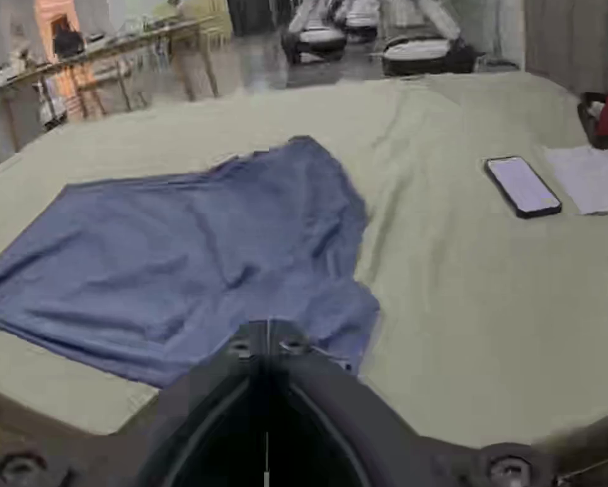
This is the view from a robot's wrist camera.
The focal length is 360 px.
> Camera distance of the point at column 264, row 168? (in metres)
0.611m.
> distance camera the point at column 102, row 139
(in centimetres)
105.2cm.
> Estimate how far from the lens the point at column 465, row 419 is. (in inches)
10.8in.
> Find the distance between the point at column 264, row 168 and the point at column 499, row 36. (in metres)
3.314m.
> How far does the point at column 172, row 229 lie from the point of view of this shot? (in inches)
21.1in.
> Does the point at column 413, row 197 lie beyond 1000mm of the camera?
No.
